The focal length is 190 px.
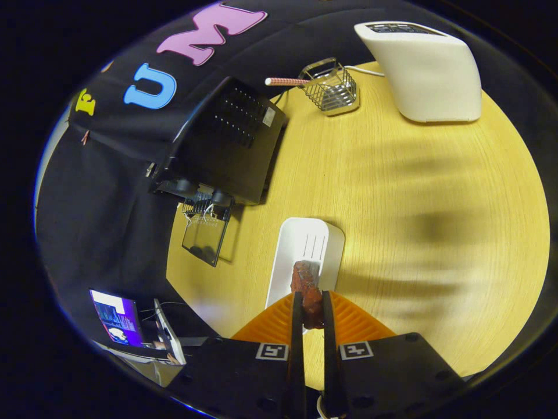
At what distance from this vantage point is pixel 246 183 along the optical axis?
316mm

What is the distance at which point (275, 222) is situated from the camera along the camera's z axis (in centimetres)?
31.9

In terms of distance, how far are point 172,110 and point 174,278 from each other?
2.929 ft

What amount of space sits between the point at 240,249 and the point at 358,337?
1.056 ft

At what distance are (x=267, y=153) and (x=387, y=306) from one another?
34.2cm

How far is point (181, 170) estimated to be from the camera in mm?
237

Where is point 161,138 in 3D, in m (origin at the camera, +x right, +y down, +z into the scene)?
(-0.723, -0.483, 0.898)

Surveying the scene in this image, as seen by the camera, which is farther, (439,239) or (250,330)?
(439,239)

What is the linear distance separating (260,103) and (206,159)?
184mm

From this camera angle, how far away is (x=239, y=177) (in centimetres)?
30.6

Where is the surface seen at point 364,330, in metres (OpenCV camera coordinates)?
(0.042, 0.074, 0.074)

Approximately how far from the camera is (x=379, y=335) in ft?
0.22

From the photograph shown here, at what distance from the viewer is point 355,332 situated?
0.07 metres

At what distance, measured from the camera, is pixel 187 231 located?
1.916ft

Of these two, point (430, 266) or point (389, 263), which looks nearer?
point (430, 266)

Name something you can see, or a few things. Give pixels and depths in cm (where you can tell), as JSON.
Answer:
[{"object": "white tray", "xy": [301, 250], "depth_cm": 25.1}, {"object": "black toaster oven", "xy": [228, 139], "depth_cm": 28.7}, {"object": "wooden desk", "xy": [408, 191], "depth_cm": 17.9}, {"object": "striped stick", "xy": [287, 82], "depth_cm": 22.5}, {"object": "wire basket", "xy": [330, 88]}, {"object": "white appliance", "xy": [426, 70]}]

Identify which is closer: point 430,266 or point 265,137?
point 430,266

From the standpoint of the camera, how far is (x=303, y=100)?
386mm
